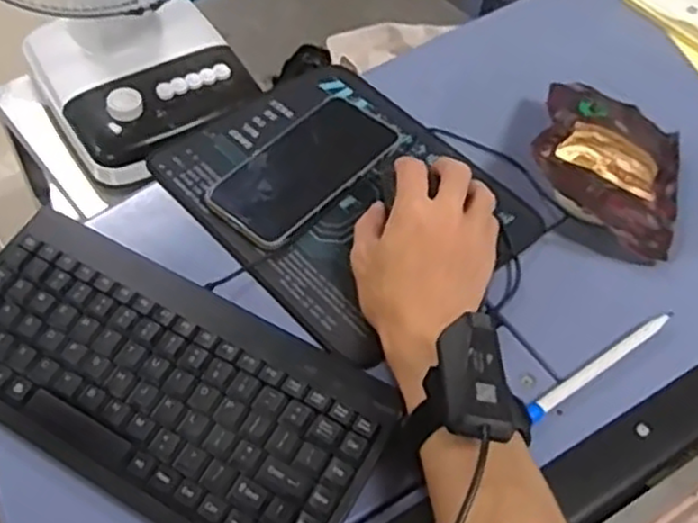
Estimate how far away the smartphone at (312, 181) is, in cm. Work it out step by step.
Edges: (233, 228), (365, 112)
Physical span across the line of sight ≈ 13.8 cm
Span in the image = √((365 − 233)² + (228 − 112)²) = 176 px
Focal length ≈ 710 px
Depth = focal length × physical span / span in the image = 710 × 13.8 / 176 = 55.7 cm
